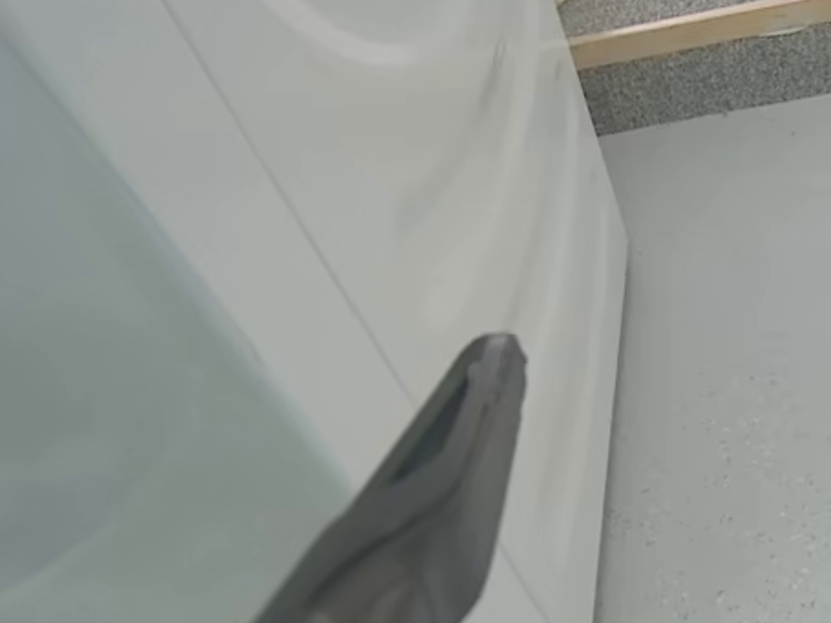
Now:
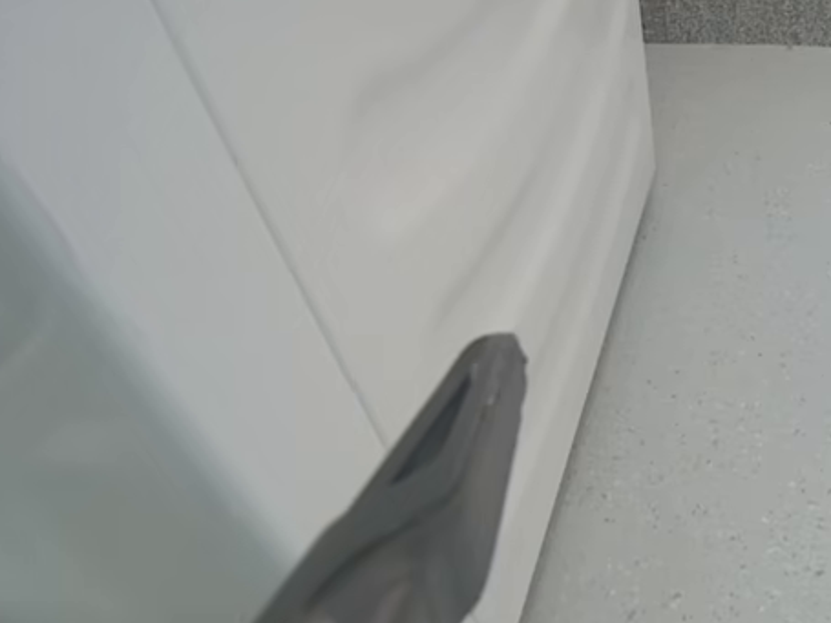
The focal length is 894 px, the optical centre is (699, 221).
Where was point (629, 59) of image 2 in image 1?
[587, 151]
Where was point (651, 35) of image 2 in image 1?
[601, 128]
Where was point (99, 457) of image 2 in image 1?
[259, 510]
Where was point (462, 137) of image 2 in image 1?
[470, 236]
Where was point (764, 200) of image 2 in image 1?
[730, 248]
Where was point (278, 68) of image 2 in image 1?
[338, 204]
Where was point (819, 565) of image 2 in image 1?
out of view
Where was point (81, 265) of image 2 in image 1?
[247, 355]
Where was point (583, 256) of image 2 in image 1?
[583, 324]
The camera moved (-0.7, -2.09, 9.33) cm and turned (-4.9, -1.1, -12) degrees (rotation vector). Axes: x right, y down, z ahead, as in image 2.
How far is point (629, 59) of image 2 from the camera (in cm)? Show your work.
Match in image 1: (587, 151)
Lens distortion: small
With the camera's turn undone = (587, 151) rotated by (4.9, 1.1, 12) degrees = (628, 54)
Parallax in y = 54 - 59 = -5 px, too small to triangulate
Depth ≈ 63.6 cm
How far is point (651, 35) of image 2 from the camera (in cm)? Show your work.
Match in image 1: (601, 128)
Lens distortion: small
With the camera's turn undone = (601, 128) rotated by (4.9, 1.1, 12) degrees = (647, 34)
Parallax in x = 647 - 651 = -4 px, too small to triangulate
Depth ≈ 92.4 cm
